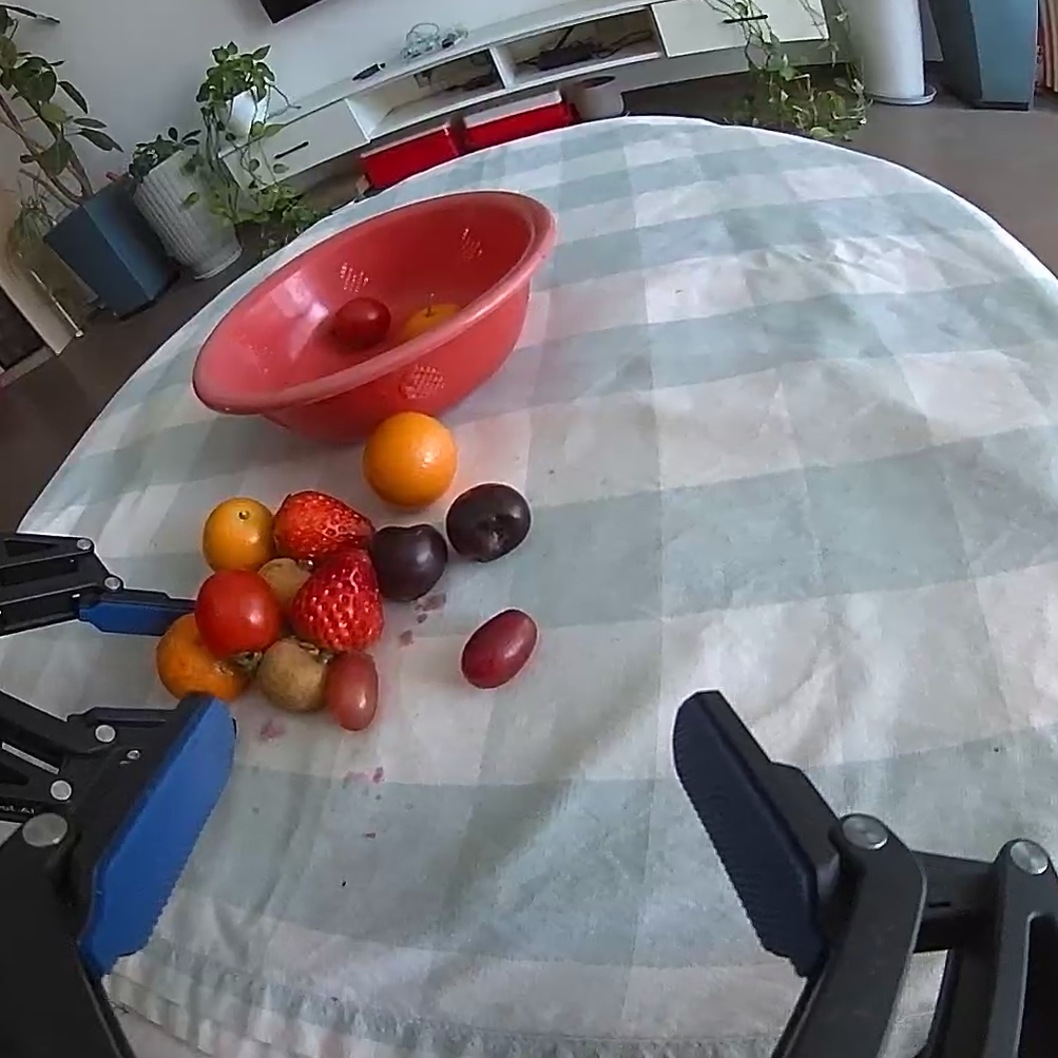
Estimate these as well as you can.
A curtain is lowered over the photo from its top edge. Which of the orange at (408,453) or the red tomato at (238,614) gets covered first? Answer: the orange
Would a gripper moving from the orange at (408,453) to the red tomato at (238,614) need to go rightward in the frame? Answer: no
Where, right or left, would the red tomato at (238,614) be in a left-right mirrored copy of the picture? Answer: right
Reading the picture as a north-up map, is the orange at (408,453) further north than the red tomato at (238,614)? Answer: yes
